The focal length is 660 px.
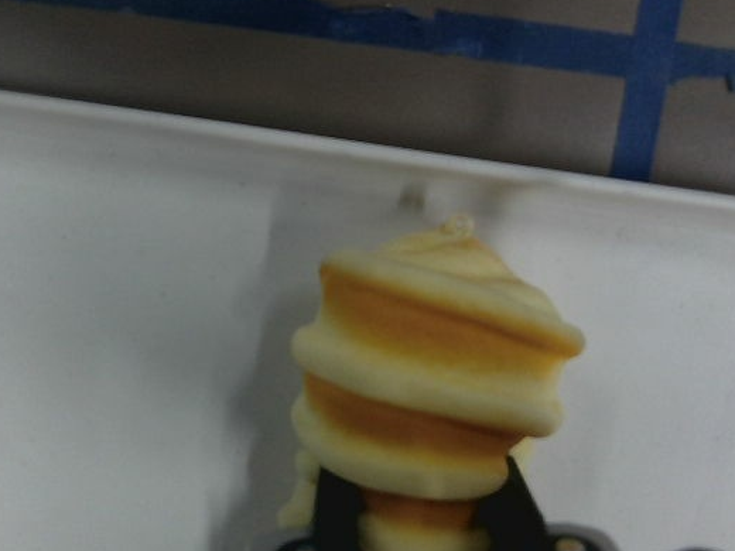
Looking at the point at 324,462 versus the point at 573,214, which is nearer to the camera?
the point at 324,462

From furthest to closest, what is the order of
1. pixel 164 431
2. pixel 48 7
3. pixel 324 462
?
pixel 164 431 > pixel 48 7 > pixel 324 462

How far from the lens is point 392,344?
0.421ft

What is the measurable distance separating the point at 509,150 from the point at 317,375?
0.237 feet

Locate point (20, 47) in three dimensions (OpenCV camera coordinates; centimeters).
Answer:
(-8.2, -5.4, 15.5)

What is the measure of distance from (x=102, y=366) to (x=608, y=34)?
0.149 metres

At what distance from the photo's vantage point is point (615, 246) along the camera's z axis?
0.161 metres

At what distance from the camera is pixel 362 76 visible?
15.5 centimetres

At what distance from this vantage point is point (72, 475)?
6.94 inches

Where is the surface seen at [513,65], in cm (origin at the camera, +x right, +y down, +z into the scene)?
(3.5, -5.0, 15.5)

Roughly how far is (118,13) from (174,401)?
97mm

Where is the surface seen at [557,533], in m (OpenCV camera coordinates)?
(0.035, 0.047, 0.121)

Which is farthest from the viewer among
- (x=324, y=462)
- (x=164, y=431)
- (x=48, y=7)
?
(x=164, y=431)

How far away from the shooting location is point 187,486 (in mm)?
177

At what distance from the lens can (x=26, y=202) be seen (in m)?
0.161

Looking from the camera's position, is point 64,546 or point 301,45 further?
point 64,546

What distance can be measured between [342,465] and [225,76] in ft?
0.305

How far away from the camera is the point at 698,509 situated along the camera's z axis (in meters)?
0.176

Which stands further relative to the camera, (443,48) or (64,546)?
(64,546)

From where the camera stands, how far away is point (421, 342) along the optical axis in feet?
0.419

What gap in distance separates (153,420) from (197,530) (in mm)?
33

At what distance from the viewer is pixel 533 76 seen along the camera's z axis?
0.509 feet

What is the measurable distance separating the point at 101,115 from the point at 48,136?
16 mm
